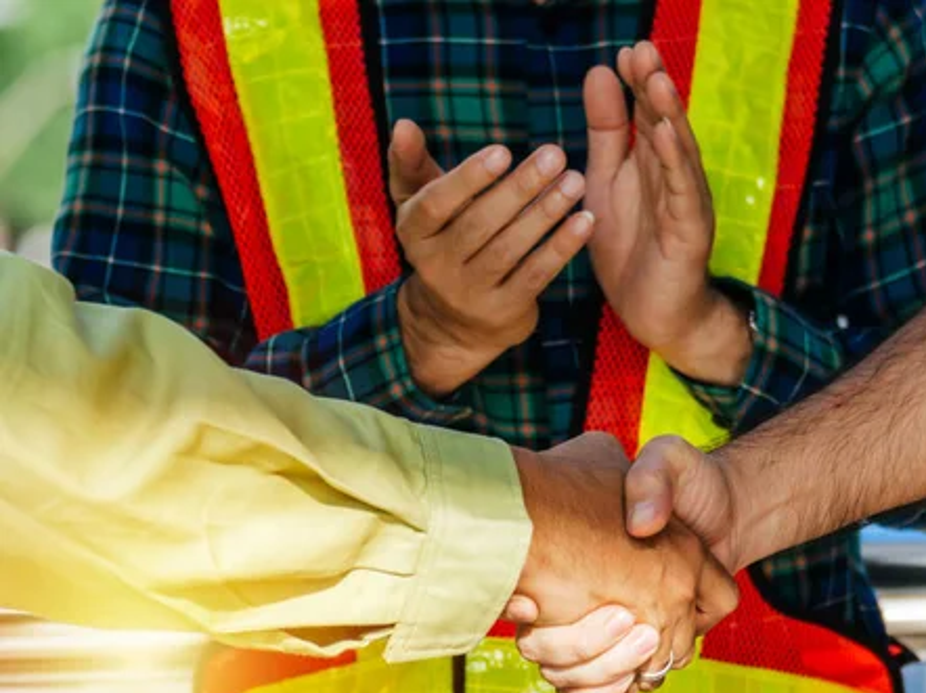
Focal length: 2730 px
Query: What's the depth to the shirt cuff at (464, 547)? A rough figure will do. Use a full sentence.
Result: The depth of the shirt cuff at (464, 547) is 1.4 metres.
